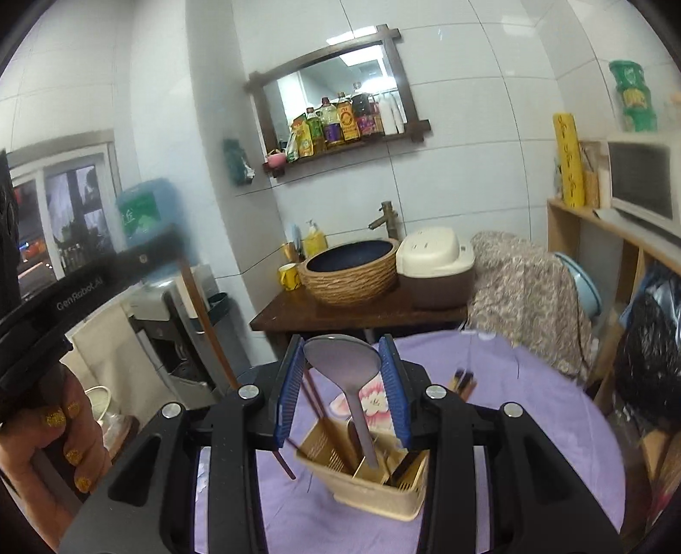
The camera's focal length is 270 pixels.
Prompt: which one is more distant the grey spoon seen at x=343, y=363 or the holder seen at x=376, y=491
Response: The holder

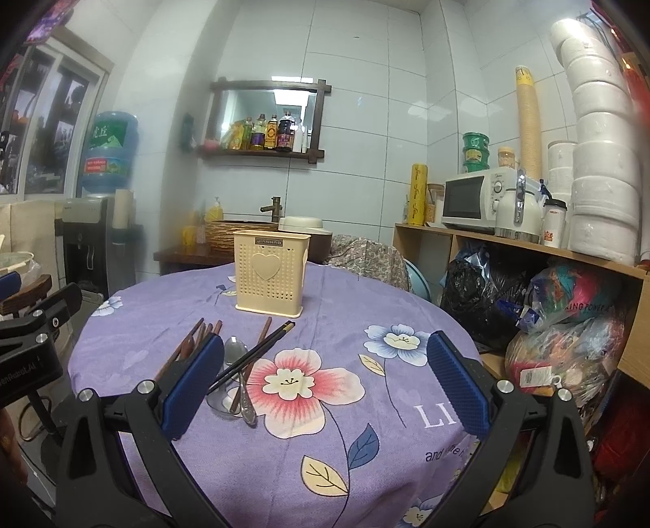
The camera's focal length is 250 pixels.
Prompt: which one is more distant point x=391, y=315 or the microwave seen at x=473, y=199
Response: The microwave seen at x=473, y=199

